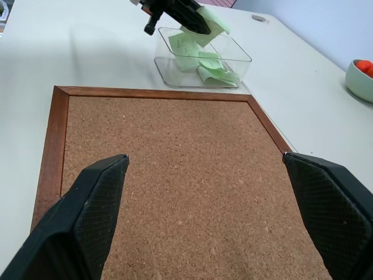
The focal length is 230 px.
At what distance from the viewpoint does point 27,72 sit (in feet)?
0.97

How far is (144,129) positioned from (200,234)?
0.13 m

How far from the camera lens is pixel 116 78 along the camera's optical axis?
1.096 feet

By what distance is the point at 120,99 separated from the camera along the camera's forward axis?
295 millimetres

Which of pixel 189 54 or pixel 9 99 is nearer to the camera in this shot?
pixel 9 99

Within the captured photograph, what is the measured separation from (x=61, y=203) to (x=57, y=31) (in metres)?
0.43

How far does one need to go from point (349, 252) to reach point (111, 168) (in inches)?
3.06

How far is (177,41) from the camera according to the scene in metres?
0.38

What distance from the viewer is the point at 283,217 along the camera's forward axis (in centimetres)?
22.9

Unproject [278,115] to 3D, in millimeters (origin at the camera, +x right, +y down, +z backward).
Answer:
(159, -42, -383)

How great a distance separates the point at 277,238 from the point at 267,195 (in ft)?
0.15

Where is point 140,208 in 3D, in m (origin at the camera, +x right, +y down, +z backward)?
(-0.038, 0.060, -0.200)

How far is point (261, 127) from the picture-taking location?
0.33 metres

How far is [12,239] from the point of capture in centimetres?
16.2

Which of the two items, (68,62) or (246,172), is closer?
(246,172)

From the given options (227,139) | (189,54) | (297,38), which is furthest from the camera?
(297,38)

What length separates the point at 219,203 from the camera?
22.3 cm

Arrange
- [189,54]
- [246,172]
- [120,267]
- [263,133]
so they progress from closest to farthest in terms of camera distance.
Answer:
[120,267] < [246,172] < [263,133] < [189,54]

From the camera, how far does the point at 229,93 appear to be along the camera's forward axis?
1.213ft

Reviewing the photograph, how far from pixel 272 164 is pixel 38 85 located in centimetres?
30.7

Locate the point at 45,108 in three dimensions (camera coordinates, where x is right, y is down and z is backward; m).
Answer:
(-0.157, -0.036, -0.258)

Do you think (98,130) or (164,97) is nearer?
(98,130)

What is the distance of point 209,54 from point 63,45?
0.24 metres
